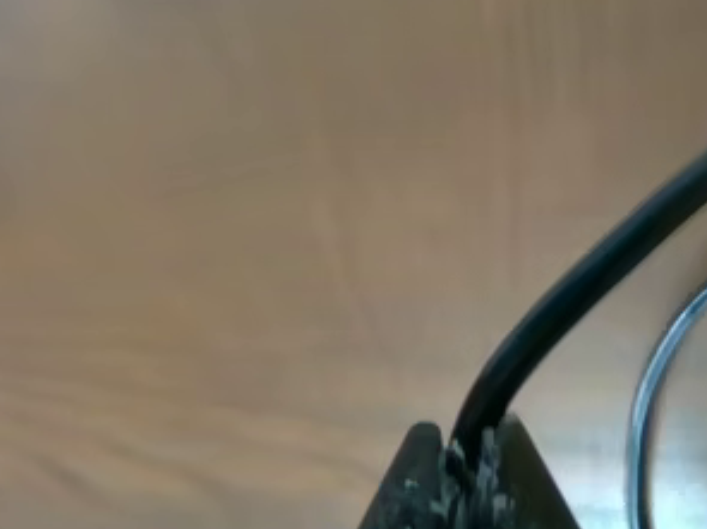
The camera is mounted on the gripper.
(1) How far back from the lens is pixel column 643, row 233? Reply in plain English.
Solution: I'd say 22.2 cm.
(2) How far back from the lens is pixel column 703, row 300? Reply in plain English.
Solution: I'd say 21.8 cm.
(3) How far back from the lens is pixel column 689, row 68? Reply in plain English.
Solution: I'd say 21.5 cm.
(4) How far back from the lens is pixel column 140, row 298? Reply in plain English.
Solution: I'd say 34.9 cm.
